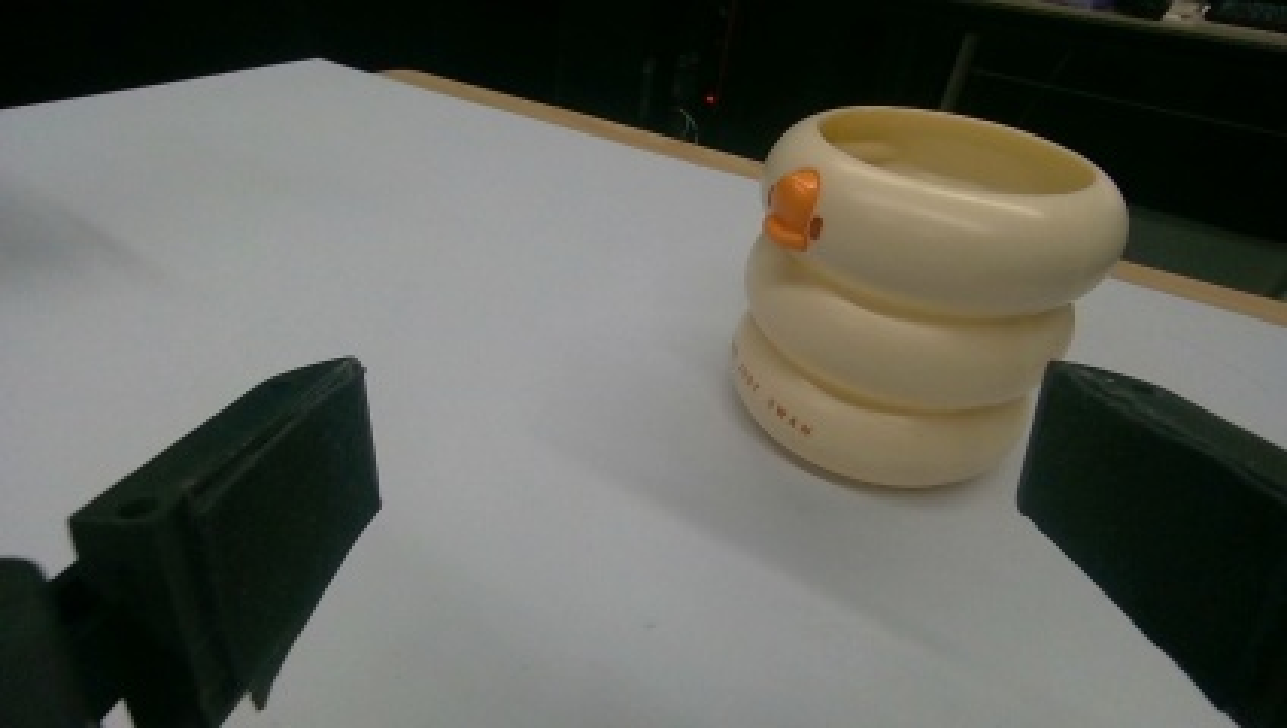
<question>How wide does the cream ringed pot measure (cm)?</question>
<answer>9.5 cm</answer>
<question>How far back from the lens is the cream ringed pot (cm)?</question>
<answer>16.9 cm</answer>
